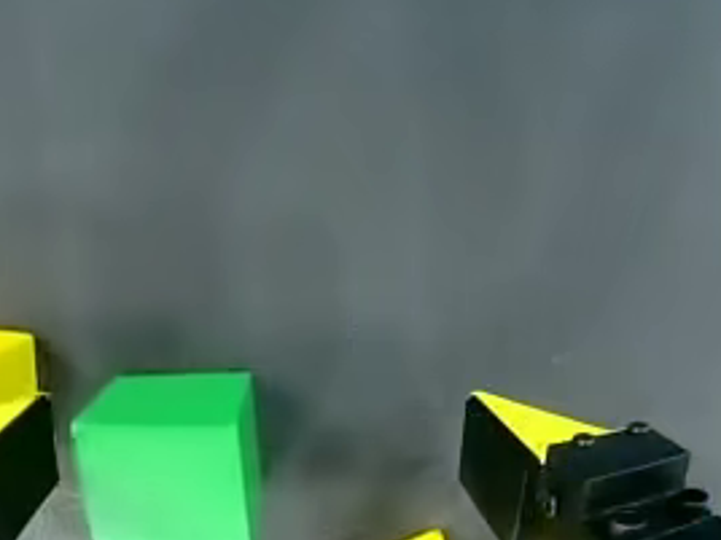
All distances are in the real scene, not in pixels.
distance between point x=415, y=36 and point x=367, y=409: 3 in.
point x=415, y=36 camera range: 4 in.
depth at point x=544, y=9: 4 in.
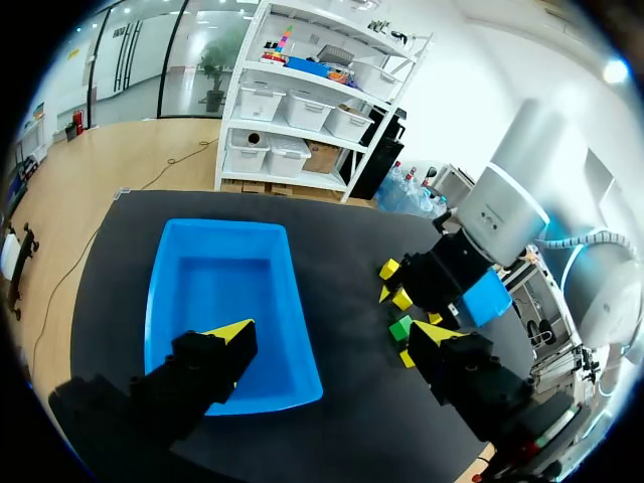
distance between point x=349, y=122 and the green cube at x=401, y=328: 57 in.
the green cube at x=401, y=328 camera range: 12 in.
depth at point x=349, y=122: 53 in.
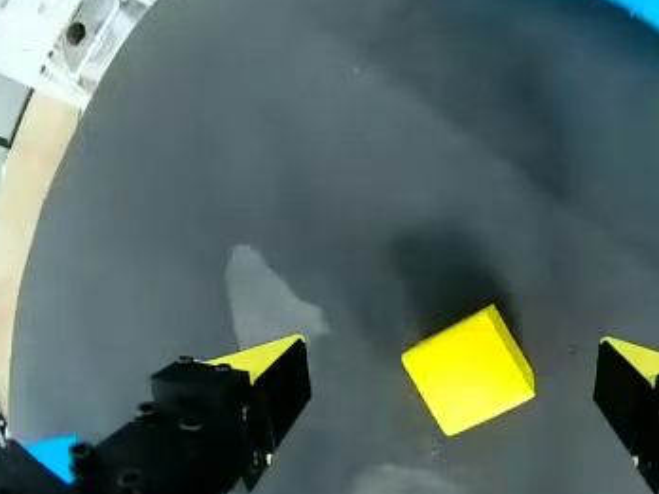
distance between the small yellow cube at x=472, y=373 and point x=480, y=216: 2 in.
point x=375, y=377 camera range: 6 in.
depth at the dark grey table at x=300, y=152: 7 in.
